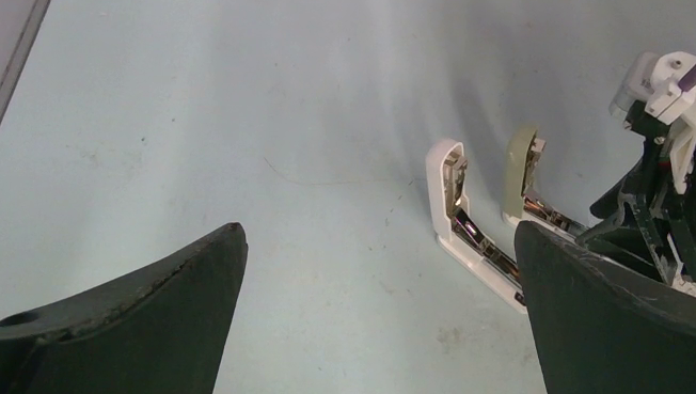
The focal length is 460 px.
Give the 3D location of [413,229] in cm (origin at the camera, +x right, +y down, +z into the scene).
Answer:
(6.0, 2.9, 41.3)

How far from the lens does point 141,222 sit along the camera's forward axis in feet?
1.303

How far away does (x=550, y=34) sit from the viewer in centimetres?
52.9

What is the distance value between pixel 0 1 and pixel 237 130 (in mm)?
287

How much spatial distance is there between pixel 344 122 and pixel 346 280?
0.514 ft

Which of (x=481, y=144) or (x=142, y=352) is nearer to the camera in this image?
(x=142, y=352)

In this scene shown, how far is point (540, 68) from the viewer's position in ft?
1.656

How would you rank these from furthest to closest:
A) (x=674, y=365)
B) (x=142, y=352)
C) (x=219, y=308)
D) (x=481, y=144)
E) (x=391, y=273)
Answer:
(x=481, y=144) → (x=391, y=273) → (x=219, y=308) → (x=142, y=352) → (x=674, y=365)

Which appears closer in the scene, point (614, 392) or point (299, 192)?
point (614, 392)

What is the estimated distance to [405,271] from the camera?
397mm

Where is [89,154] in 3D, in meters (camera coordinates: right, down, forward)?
(-0.226, -0.038, 0.419)

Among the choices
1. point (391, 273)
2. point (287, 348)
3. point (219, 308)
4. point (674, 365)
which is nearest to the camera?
point (674, 365)

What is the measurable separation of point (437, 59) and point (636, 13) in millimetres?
301

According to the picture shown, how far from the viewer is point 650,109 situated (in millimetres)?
234

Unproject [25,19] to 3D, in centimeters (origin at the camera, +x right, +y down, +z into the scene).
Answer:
(-35.0, -19.3, 51.8)

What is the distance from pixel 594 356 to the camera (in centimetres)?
9.1

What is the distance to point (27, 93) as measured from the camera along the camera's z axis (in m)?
0.439

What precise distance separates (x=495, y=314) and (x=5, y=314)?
1.243ft

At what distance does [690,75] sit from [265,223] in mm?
322

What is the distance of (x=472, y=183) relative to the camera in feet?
1.435

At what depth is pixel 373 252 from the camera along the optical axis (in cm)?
40.2

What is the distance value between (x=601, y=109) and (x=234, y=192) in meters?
0.403

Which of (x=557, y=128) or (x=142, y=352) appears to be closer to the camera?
(x=142, y=352)
